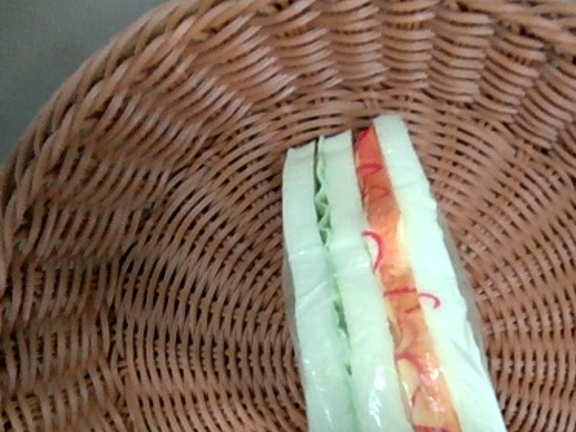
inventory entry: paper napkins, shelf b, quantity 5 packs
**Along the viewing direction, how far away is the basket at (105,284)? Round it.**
10 inches.

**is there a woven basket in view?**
yes, there is

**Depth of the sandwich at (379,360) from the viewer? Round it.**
6 inches.

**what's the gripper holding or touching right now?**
no gripper is visible here, so i can't see it holding or touching anything.

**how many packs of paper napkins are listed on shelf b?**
there are 5 packs of paper napkins listed.

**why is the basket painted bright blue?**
it's not blue, it's brown

